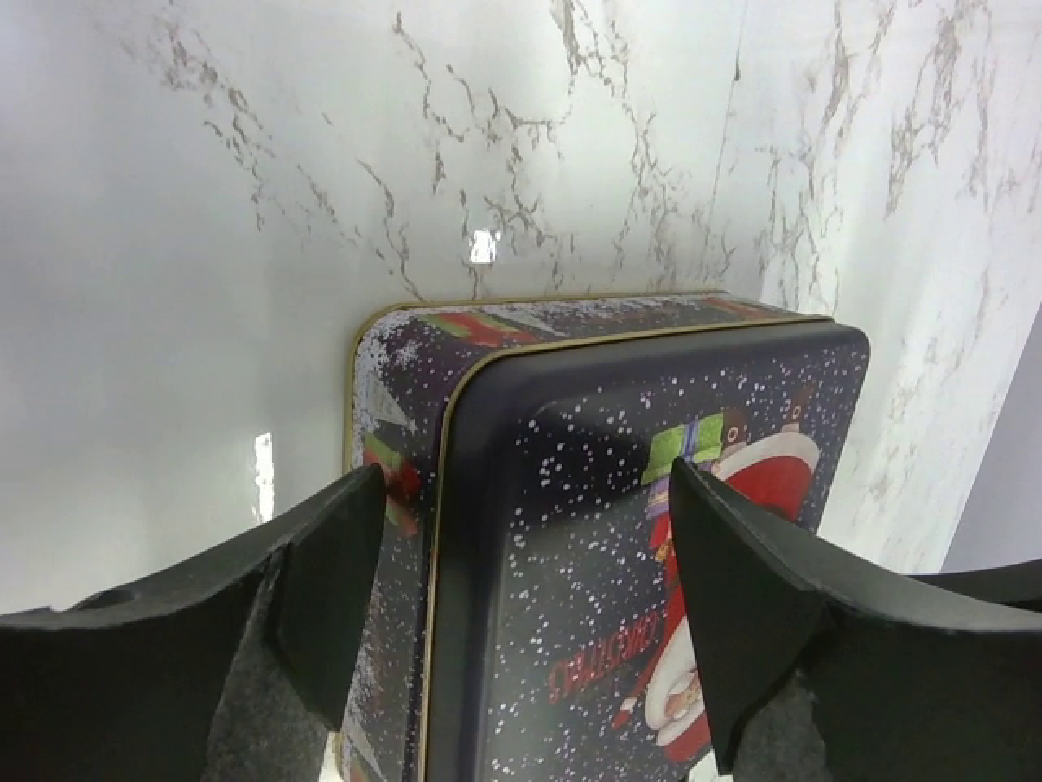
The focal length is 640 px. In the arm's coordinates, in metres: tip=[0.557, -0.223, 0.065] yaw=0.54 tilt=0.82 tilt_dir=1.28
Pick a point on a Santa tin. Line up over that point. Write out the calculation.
Santa tin: at (526, 427)
Where the gripper would land: (523, 473)
Offset right in the image: about -0.012 m
Offset up in the image: about 0.020 m
Image right, in the arm's axes = (cos(yaw), sin(yaw)) = (cos(0.54), sin(0.54)) = (0.858, 0.514)
Image up, in the arm's axes = (-sin(yaw), cos(yaw)) = (-0.514, 0.858)
Move = offset right * image right + offset up * image up = -0.012 * (0.858, 0.514) + 0.020 * (-0.514, 0.858) = (-0.021, 0.011) m
Goal = tip + move = (0.557, -0.223) + (-0.021, 0.011) = (0.536, -0.212) m
Distance to move = sqrt((-0.021)^2 + 0.011^2) = 0.024 m
Already lined up (within 0.02 m)? 0.024 >= 0.02, so no
